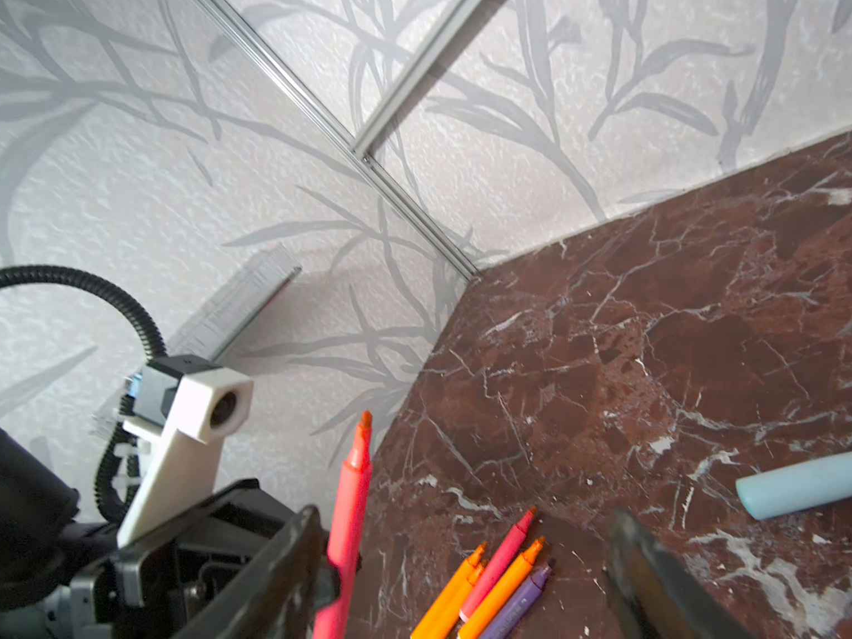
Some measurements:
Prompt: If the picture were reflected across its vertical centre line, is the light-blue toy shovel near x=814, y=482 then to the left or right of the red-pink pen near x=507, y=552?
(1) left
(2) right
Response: (1) left

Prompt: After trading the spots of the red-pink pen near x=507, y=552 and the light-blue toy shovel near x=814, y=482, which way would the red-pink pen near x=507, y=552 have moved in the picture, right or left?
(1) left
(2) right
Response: (2) right

